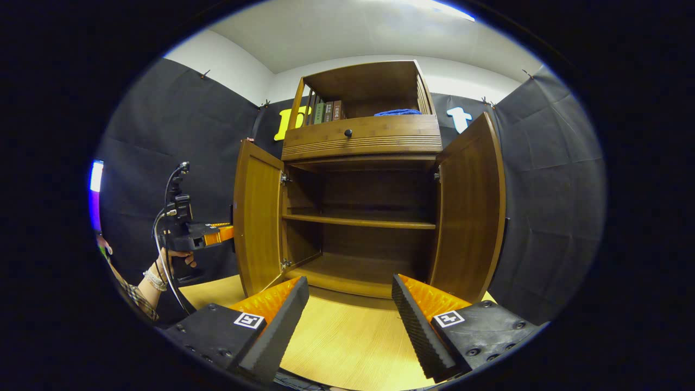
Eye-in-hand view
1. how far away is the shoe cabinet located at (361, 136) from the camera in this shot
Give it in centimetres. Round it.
52
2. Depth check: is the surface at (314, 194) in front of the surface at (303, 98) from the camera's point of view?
yep
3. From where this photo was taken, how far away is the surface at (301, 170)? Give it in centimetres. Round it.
74
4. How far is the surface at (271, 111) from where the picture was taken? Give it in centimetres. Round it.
119
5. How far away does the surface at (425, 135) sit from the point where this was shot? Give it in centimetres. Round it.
45
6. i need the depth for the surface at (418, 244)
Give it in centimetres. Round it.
82
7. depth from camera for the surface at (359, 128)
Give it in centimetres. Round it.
53
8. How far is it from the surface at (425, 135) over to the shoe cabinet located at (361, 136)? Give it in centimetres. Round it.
20
